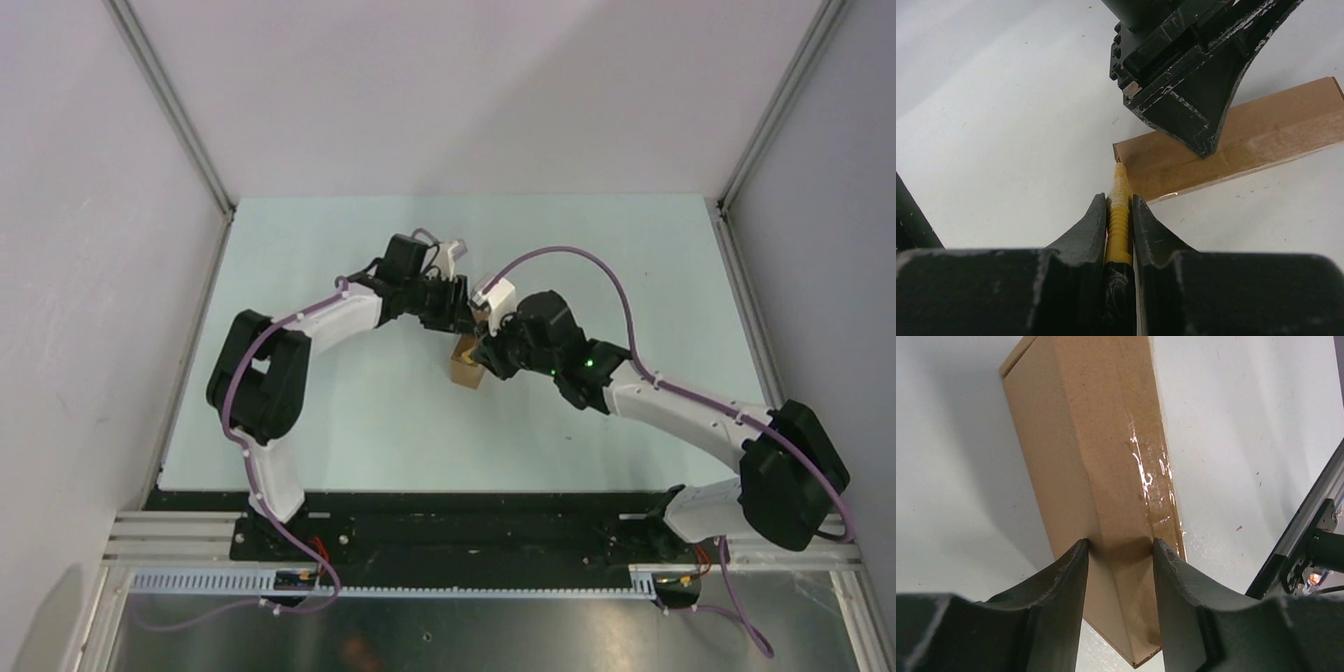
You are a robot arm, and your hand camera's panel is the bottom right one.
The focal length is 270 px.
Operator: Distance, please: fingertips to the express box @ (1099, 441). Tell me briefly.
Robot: The distance separating the express box @ (1099, 441) from the fingertips is 5 cm.
